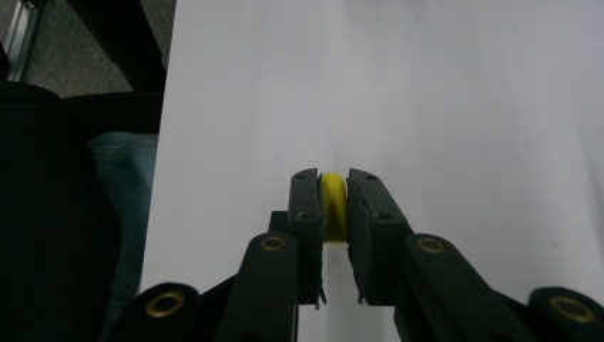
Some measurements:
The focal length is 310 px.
Report the depth value at the surface at x=351, y=307. (Unit: millimetres)

125

In this picture, how far from the camera is the surface at x=589, y=130? (Unit: millimetres)

138

Find the depth of the surface at x=542, y=164. (Unit: millimetres)

135

Which one is less deep in the scene, the surface at x=180, y=83 or the surface at x=74, y=76?

surface at x=180, y=83

I'd like the distance from the camera to the surface at x=231, y=124. (Unit: millimetres)

150

